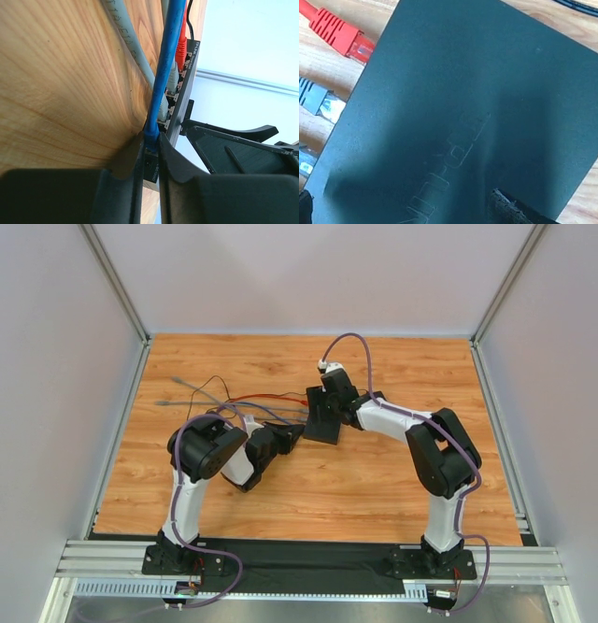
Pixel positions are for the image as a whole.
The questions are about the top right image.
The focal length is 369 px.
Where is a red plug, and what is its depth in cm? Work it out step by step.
Position in the image: (341, 30)
Edge pixels: (334, 48), (349, 25)
Span in pixels = √((349 − 334)² + (48 − 25)²) = 27 px
Physical span ≈ 1.2 cm
Depth = focal length × physical span / span in pixels = 369 × 1.2 / 27 = 16.4 cm
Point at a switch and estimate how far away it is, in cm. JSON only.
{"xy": [483, 116], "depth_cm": 14.5}
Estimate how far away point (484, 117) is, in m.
0.145
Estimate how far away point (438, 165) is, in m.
0.150
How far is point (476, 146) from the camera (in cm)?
14.7
